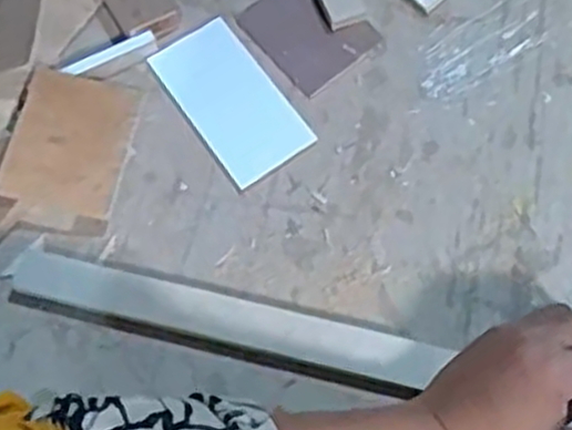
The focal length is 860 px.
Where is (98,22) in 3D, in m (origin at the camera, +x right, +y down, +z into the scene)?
(-0.142, -0.145, 0.648)

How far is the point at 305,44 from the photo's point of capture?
61.8cm

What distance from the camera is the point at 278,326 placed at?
1.760 ft

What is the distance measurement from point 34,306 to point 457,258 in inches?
10.87

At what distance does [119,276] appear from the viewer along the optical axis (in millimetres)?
569

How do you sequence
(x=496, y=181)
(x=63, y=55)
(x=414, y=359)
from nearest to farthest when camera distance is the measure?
(x=414, y=359), (x=496, y=181), (x=63, y=55)

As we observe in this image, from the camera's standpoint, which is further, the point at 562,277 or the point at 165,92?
the point at 165,92

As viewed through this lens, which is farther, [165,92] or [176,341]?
[165,92]

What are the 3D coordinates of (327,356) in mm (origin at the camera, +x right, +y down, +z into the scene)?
(26, 87, 529)

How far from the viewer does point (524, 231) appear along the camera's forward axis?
55.3cm

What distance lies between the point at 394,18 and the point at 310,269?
0.20 meters

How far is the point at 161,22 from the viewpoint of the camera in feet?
2.06

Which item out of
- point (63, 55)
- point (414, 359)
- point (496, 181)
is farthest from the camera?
point (63, 55)

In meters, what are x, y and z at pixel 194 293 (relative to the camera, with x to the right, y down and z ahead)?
(-0.058, 0.050, 0.555)

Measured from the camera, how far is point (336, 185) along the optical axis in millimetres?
580

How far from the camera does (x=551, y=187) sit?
1.845 feet

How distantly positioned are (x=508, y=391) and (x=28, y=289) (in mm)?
312

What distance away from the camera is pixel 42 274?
1.883 feet

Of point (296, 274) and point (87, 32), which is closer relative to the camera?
point (296, 274)

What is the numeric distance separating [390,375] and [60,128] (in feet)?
0.92

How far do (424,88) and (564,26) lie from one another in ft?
0.37

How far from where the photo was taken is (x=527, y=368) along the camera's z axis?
45.4 centimetres

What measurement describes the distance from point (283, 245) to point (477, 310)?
5.23 inches
